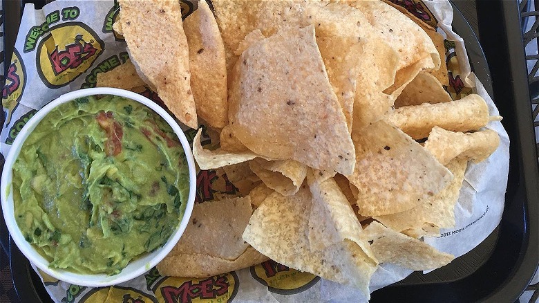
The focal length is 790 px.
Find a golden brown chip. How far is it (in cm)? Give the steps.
Location: (289, 104)
Edges: (255, 45), (343, 173)
Size in the image = √((343 - 255)² + (173 - 45)²) = 155 px
Physical size ≈ 6.0 cm
Depth = focal length · physical size / size in the image = 790 · 6.0 / 155 = 30.6 cm
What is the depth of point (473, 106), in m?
0.316
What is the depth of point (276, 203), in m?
0.318
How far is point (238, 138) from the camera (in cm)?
31.2
